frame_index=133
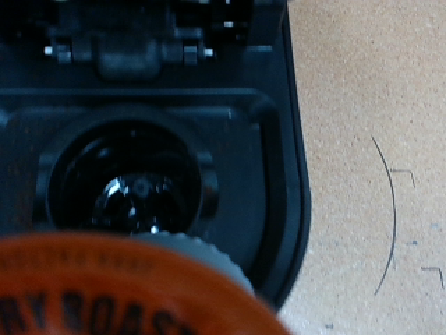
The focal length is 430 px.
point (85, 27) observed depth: 120 millimeters.
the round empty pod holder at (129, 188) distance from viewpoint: 176 millimeters.
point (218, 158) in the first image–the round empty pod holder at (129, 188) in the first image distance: 47 millimeters.
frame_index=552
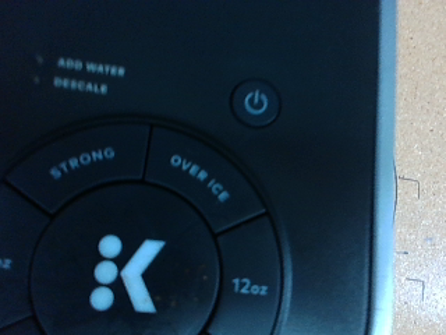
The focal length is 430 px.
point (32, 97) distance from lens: 96 millimeters.
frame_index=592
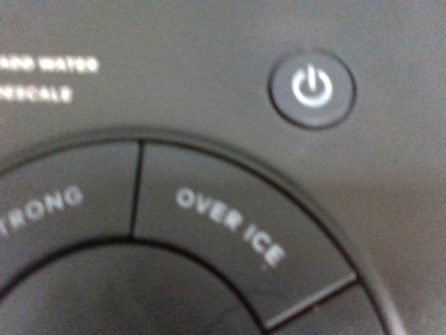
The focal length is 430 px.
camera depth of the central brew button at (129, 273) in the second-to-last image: 90 millimeters.
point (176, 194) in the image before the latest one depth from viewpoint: 95 millimeters.
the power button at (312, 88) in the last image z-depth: 62 millimeters.
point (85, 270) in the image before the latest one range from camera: 89 millimeters.
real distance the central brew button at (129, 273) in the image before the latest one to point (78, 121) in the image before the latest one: 35 millimeters.
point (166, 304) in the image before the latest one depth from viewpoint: 90 millimeters.
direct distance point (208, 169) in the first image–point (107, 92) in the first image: 43 millimeters.
